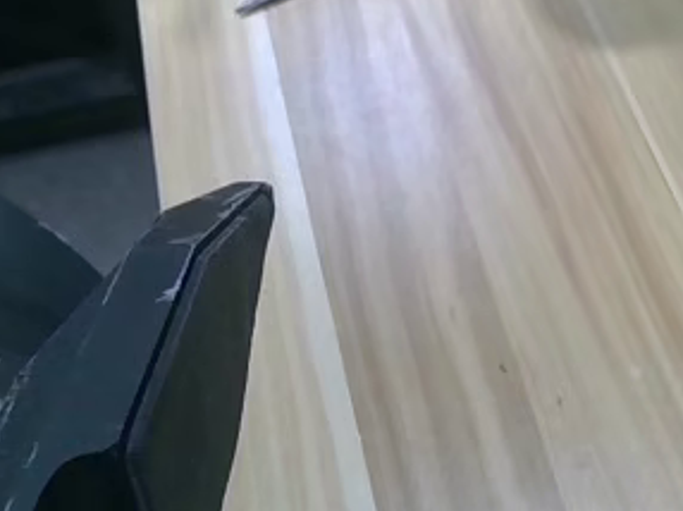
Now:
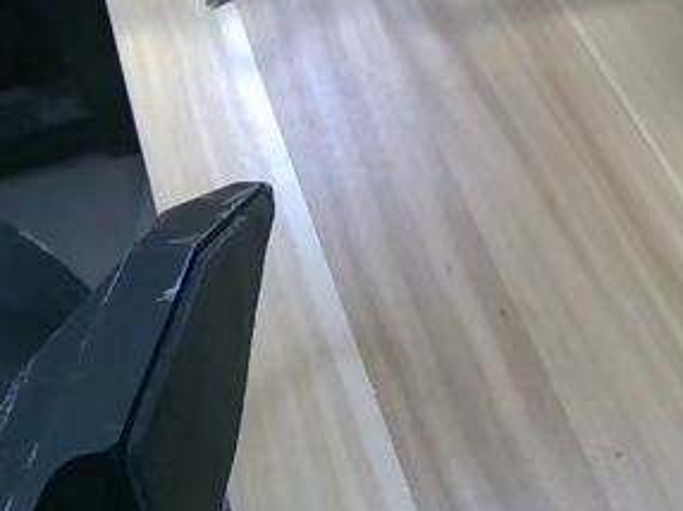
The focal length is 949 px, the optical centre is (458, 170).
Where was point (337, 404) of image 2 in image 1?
[321, 447]
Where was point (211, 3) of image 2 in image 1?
[240, 12]
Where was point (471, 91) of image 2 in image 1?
[496, 126]
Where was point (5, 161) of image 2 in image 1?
[53, 131]
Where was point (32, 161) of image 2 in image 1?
[79, 133]
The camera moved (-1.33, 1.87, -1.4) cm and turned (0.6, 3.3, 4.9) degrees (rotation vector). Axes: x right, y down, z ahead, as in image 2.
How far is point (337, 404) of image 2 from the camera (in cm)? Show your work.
Match in image 1: (321, 447)
Lens distortion: small
Without the rotation = (321, 447) rotated by (-0.6, -3.3, -4.9) degrees = (289, 474)
Disparity in y = 474 - 404 = 70 px
Pixels from centre = 474 - 170 = 304 px
Depth = (focal length · move down - pixels from centre · move ahead) / disparity = (949 · 1.87 - 304 · (-1.4)) / 70 = (1774.63 - (-425.6)) / 70 = 2200.23 / 70 = 31.4 cm
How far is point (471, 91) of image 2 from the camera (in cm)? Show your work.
Match in image 1: (496, 126)
Lens distortion: small
Without the rotation = (496, 126) rotated by (-0.6, -3.3, -4.9) degrees = (438, 135)
Disparity in y = 135 - 91 = 44 px
Pixels from centre = 135 - 170 = -35 px
Depth = (focal length · move down - pixels from centre · move ahead) / disparity = (949 · 1.87 - (-35) · (-1.4)) / 44 = (1774.63 - 49) / 44 = 1725.63 / 44 = 39.2 cm
